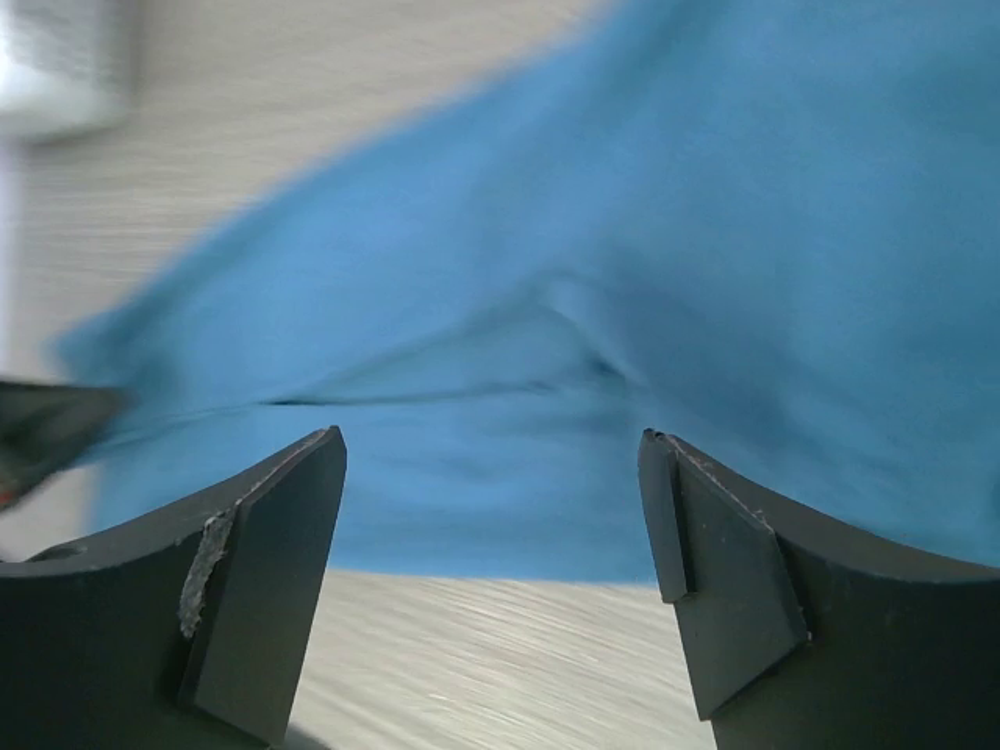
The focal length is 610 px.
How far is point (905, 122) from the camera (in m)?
0.222
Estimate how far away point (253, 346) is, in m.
0.385
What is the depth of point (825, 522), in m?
0.089
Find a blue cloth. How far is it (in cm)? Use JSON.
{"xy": [710, 227], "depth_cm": 25.5}
